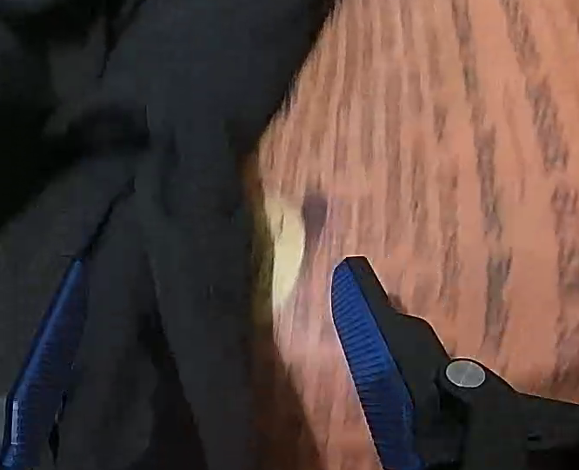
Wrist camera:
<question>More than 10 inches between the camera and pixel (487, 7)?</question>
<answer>Nope</answer>
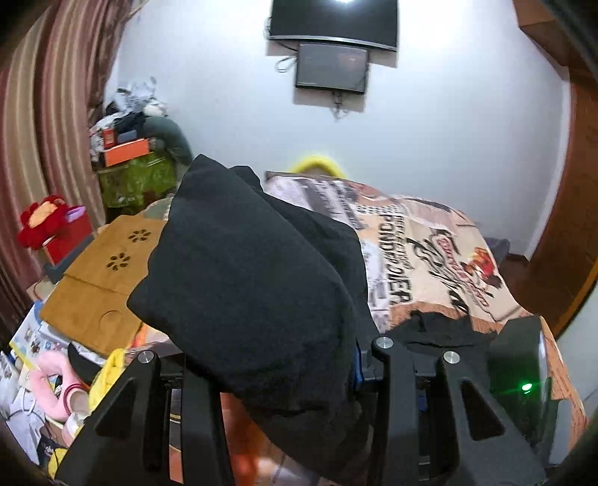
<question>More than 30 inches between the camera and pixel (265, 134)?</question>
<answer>Yep</answer>
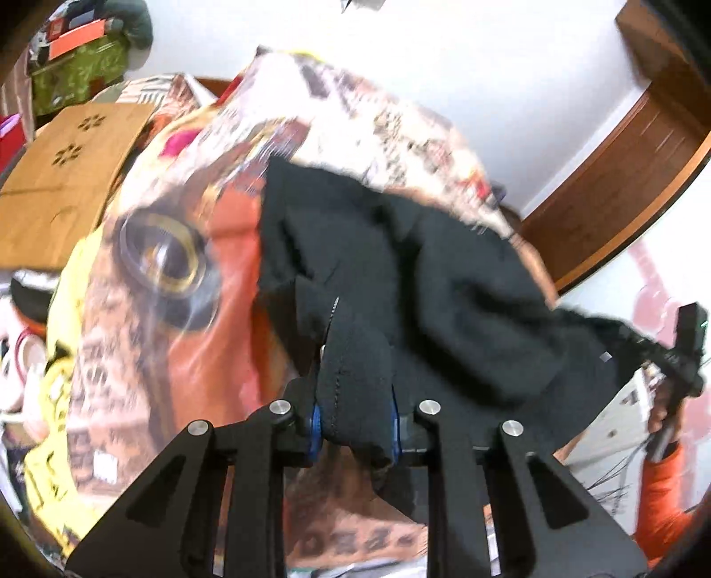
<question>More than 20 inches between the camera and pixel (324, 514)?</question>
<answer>Nope</answer>
